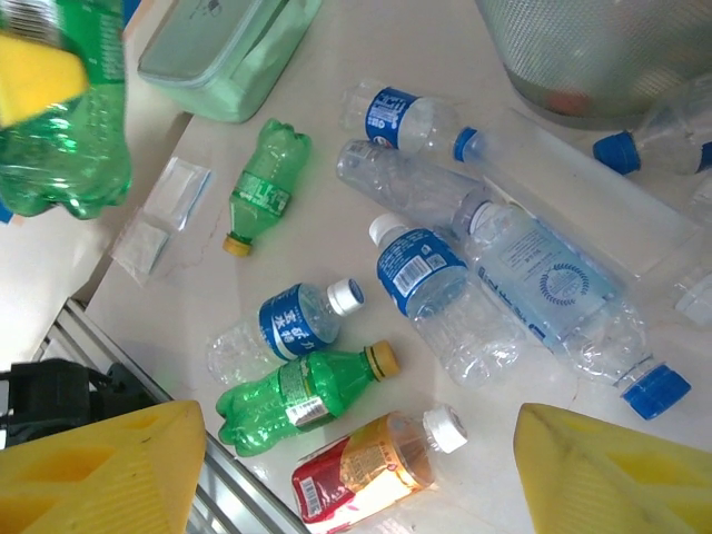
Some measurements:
Cropping slivers off the image's lower edge, which object is lost sooner, the red-labelled amber bottle seen at (367,467) or the blue-labelled bottle seen at (295,323)?
1: the red-labelled amber bottle
2: the blue-labelled bottle
1
If you rotated this photo by 180 degrees, would the blue-labelled bottle seen at (295,323) be the higher of the two, compared with the red-labelled amber bottle seen at (367,467)?
1: yes
2: no
2
